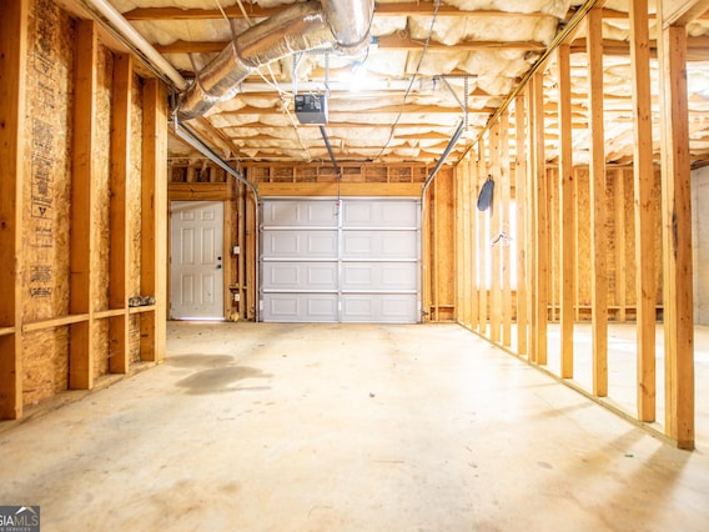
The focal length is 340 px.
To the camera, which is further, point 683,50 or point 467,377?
point 467,377

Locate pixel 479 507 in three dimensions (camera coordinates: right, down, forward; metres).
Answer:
(0.48, 0.92, 1.30)

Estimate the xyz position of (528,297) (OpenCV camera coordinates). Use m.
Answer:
(1.75, 0.32, 3.40)

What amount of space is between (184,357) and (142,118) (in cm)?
250

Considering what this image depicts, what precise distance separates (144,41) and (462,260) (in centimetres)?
504

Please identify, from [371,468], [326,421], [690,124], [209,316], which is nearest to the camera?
[371,468]

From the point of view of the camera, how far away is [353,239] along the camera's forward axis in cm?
674

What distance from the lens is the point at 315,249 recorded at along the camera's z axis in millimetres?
6754

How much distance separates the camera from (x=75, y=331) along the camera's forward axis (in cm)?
270

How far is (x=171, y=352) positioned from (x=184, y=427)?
229 cm

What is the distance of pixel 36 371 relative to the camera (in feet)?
8.01

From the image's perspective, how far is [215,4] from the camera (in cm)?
275

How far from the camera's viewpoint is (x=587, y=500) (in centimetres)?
134

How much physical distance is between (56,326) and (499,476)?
307 centimetres

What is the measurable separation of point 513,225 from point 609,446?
620 cm

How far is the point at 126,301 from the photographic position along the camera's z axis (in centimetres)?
304

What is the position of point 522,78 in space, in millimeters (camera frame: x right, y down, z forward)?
(1788, -1997, 3612)

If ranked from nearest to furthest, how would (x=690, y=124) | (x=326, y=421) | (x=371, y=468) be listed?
(x=371, y=468) → (x=326, y=421) → (x=690, y=124)

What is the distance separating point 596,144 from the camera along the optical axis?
8.01 ft

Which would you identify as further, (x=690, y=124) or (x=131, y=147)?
(x=690, y=124)

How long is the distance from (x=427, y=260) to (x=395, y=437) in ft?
16.9

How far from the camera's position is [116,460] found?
66.1 inches

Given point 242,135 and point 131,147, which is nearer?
point 131,147
